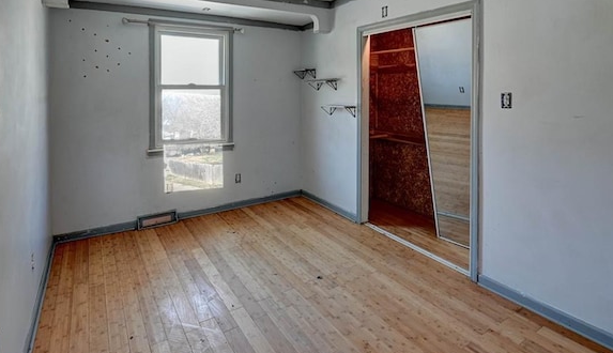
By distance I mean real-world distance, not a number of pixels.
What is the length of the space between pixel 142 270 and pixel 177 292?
1.77ft

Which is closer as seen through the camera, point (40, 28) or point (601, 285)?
point (601, 285)

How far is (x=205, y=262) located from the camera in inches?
131

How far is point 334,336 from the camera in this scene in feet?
7.61

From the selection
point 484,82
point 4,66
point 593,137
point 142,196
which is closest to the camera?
point 4,66

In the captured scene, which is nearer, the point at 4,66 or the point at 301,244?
the point at 4,66

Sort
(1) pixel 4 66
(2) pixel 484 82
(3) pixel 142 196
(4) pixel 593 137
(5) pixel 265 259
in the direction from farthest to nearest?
(3) pixel 142 196, (5) pixel 265 259, (2) pixel 484 82, (4) pixel 593 137, (1) pixel 4 66

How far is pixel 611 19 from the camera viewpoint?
2.08m

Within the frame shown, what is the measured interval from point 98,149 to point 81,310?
1846 mm

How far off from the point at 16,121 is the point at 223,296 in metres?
1.66

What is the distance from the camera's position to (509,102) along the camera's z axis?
8.62ft

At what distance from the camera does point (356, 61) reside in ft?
13.3

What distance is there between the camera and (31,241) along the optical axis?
2374 millimetres

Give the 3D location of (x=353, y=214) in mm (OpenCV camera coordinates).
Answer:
(534, 432, 4381)

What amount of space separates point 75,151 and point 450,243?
3.77m

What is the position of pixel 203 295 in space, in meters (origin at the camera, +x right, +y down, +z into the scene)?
(-0.74, 0.86, 2.77)

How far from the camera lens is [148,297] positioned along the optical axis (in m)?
2.73

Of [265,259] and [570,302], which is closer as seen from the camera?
[570,302]

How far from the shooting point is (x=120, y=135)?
3.96 meters

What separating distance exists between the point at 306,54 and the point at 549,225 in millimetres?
3494

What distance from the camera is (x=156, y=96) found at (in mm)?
4120

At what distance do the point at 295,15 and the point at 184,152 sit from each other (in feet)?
6.54

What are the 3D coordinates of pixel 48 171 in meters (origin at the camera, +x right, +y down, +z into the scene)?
(-2.33, -0.04, 3.45)
